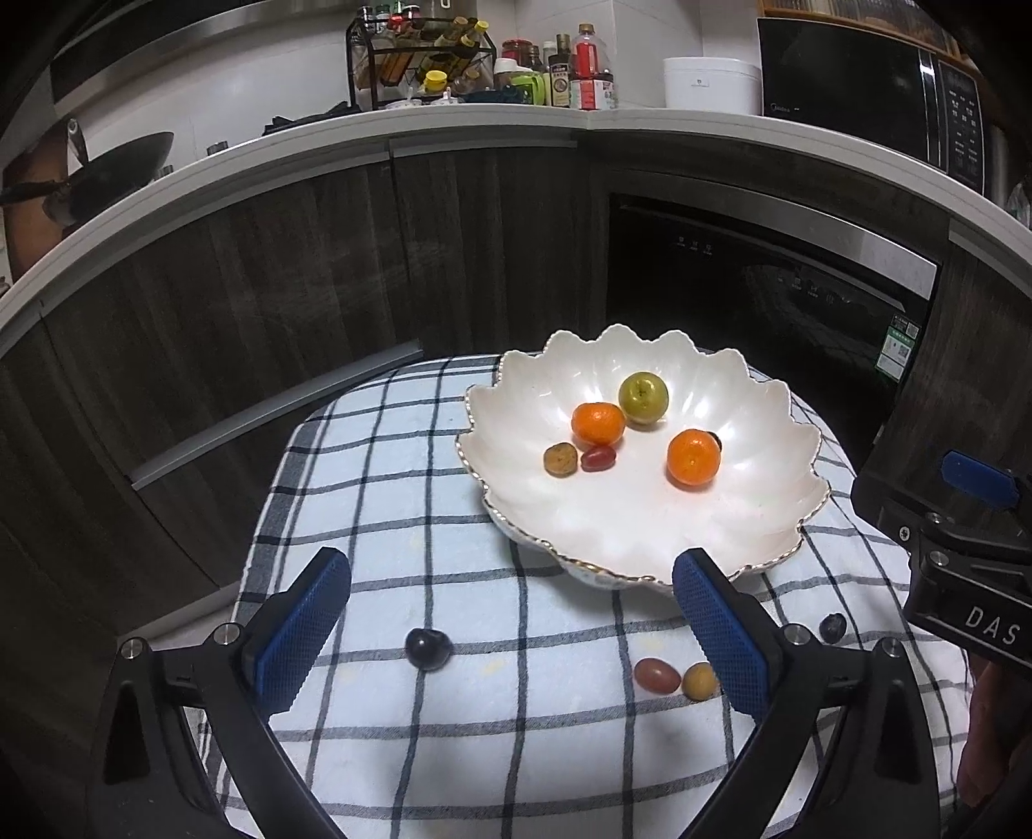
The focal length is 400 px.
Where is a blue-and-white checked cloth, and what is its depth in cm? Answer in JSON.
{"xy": [535, 735], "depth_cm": 17.6}
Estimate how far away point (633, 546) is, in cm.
26.5
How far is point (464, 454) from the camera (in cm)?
26.1
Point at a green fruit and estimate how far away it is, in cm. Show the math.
Pixel: (643, 392)
Endpoints: (643, 372), (643, 424)
Size in pixels = 424 - 372 = 52 px
Real size ≈ 4.7 cm
Distance = focal length × real size / size in pixels = 400 × 4.7 / 52 = 36.2 cm
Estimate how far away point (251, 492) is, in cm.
59.7
